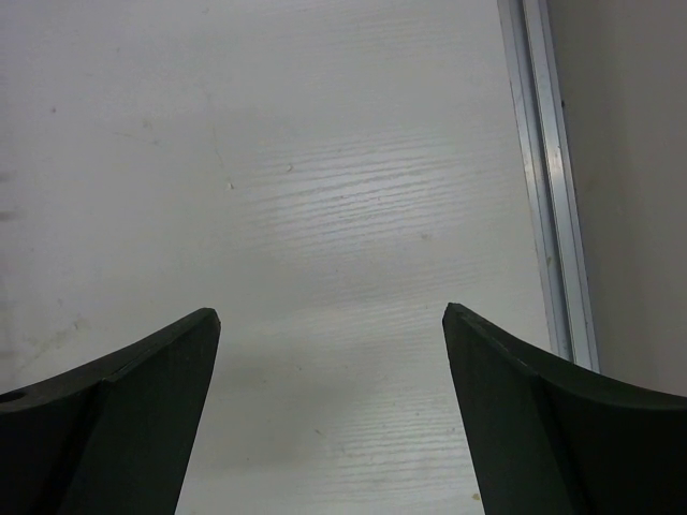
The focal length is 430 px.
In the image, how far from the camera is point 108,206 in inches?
10.25

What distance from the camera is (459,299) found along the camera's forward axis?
25.3cm

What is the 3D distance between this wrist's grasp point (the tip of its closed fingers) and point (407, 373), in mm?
121

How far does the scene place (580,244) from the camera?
273 mm

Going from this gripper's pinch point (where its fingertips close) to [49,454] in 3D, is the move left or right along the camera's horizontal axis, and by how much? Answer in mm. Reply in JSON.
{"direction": "left", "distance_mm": 41}

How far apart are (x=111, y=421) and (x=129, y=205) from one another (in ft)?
0.687

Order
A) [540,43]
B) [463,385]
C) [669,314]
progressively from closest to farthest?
[463,385] → [669,314] → [540,43]

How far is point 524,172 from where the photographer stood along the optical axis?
253 millimetres

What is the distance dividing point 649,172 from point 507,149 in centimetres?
7.9

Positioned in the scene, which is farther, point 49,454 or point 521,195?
point 521,195

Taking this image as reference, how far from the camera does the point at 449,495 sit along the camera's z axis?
0.818 feet

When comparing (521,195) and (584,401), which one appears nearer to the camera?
(584,401)

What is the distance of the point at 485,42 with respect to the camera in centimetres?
25.6

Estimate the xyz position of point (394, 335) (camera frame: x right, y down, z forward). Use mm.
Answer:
(29, 44, 253)

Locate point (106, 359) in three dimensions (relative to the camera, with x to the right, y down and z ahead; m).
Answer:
(-0.055, 0.023, 0.097)

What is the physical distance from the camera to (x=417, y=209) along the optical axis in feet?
0.836

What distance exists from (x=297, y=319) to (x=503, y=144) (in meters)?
0.162

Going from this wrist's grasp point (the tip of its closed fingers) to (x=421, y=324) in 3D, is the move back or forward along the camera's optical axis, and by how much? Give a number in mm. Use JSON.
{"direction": "forward", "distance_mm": 104}

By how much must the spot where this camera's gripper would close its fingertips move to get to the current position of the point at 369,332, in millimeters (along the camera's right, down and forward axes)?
(20, 23, 104)

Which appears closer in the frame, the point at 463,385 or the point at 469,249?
the point at 463,385

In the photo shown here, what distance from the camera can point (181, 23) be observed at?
0.262m

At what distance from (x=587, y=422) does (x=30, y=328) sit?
0.305 meters

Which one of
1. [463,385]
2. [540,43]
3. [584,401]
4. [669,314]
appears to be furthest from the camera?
[540,43]

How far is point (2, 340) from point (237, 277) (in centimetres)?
15.3

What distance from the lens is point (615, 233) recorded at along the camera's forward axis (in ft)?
0.874

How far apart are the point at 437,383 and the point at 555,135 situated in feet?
0.571

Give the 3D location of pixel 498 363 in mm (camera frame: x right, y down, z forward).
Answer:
(35, 23, 96)
